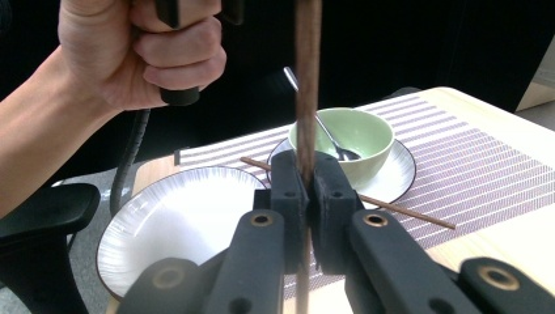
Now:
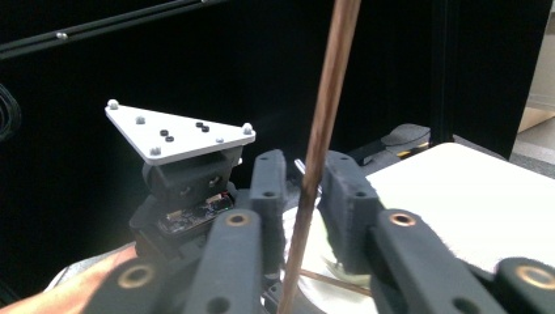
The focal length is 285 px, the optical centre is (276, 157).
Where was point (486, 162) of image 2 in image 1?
[475, 106]
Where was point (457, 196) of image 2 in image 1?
[439, 130]
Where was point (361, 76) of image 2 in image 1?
[373, 28]
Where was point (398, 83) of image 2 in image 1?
[409, 42]
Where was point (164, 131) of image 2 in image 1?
moved
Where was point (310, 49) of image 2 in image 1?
out of view
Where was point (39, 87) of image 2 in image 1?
out of view
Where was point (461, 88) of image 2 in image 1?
[472, 53]
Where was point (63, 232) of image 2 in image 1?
hidden
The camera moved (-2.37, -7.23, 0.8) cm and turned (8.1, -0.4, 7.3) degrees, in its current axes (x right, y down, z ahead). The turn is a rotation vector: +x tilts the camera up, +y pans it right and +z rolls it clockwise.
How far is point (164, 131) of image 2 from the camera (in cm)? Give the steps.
Match in image 1: it moved, so can't triangulate
Estimated depth ≈ 15.7 cm
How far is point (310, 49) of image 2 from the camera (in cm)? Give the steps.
Match in image 1: out of view, so can't triangulate
Estimated depth ≈ 127.9 cm
